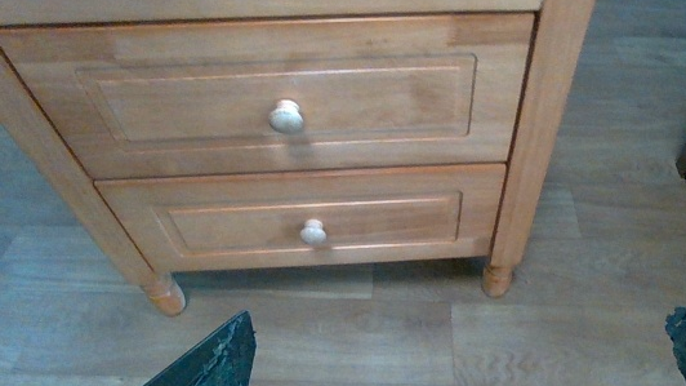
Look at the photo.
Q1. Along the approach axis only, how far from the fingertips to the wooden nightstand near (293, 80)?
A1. 30.6 centimetres

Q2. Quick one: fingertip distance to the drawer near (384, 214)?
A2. 41.8 centimetres

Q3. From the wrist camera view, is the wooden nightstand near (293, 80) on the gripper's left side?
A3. yes

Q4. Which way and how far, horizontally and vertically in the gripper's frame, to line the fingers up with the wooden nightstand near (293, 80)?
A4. left by 10.0 centimetres, down by 4.0 centimetres

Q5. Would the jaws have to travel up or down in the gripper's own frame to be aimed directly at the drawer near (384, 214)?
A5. down

